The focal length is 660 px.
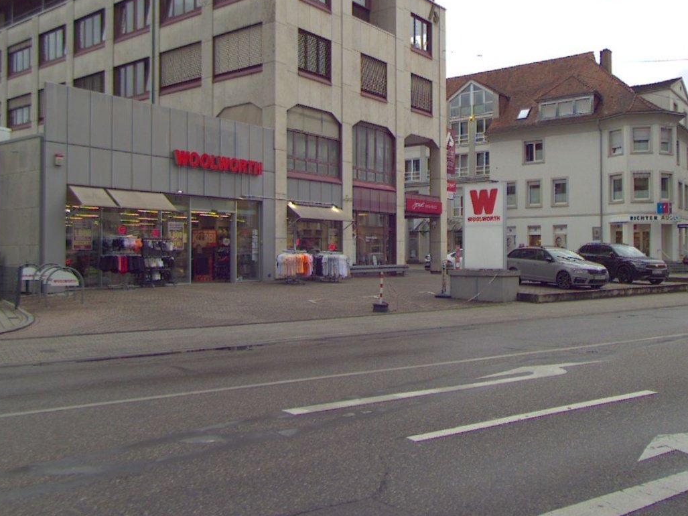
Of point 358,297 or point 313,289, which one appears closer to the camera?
point 358,297

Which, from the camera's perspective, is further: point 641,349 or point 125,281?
point 125,281

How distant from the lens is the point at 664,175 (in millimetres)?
48183

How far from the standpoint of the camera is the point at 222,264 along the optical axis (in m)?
24.7

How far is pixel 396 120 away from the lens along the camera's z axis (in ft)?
106

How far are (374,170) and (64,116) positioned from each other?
1616 cm

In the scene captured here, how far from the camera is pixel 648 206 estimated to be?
47.4 m

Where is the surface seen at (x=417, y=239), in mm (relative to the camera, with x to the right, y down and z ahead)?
(6832, -1643, 60932)

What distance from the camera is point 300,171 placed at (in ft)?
88.4

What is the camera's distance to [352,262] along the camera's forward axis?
95.4 feet

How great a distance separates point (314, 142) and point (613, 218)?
31315 millimetres

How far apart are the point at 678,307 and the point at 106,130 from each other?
16.9m

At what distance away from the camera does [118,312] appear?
48.5 ft

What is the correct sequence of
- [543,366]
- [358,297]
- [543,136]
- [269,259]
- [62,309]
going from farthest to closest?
1. [543,136]
2. [269,259]
3. [358,297]
4. [62,309]
5. [543,366]

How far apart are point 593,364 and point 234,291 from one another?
12975mm

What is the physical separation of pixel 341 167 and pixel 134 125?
10.6 metres

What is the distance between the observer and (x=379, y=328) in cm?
1312

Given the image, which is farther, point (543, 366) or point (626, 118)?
point (626, 118)

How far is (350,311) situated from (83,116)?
9.95 metres

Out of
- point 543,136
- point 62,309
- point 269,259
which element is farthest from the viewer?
point 543,136

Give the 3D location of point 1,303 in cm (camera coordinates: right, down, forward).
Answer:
(-814, 103, 1577)

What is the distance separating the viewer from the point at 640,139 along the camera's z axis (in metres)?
47.7

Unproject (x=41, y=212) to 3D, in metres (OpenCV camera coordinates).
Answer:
(-8.44, -1.21, 18.40)
